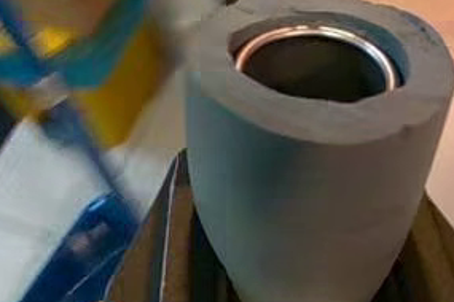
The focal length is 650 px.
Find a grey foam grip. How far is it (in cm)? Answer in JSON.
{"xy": [309, 183], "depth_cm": 6.0}
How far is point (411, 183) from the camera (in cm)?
6.4
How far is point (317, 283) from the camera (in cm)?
6.7
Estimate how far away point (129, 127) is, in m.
1.070
